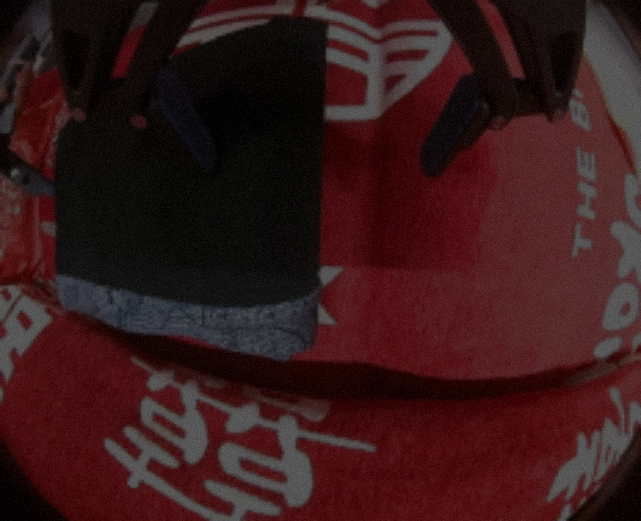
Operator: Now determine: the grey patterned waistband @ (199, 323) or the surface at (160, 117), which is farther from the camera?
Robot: the grey patterned waistband @ (199, 323)
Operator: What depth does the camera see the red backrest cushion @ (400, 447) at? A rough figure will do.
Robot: 128 millimetres
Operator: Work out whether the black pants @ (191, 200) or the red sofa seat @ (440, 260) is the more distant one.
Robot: the red sofa seat
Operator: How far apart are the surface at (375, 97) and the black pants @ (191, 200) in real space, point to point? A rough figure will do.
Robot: 201 millimetres
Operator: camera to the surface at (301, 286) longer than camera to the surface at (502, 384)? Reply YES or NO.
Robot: NO
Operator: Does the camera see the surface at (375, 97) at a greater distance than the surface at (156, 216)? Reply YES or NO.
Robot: YES
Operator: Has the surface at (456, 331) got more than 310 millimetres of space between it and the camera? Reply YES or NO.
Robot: NO
